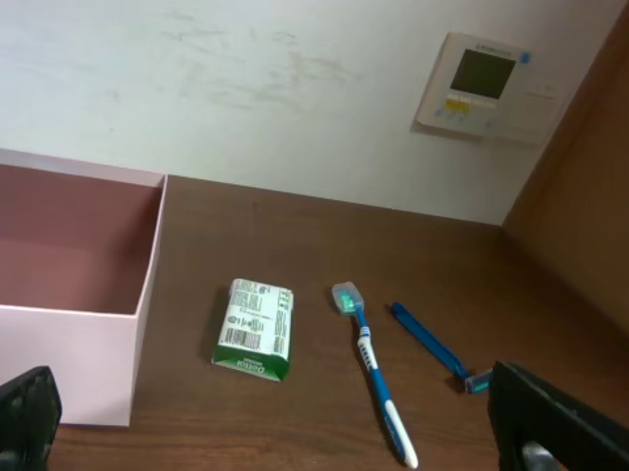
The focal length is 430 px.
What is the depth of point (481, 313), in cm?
47.4
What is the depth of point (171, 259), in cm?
43.2
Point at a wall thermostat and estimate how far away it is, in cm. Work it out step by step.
Pixel: (480, 76)
Edge pixels: (477, 134), (496, 42)
Span in the image = √((496 - 477)² + (134 - 42)²) = 94 px
Actual span ≈ 12.6 cm
Distance = focal length · actual span / span in the image = 430 · 12.6 / 94 = 57.6 cm
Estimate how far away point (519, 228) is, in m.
0.700
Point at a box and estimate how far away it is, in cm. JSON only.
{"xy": [51, 313], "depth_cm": 20.9}
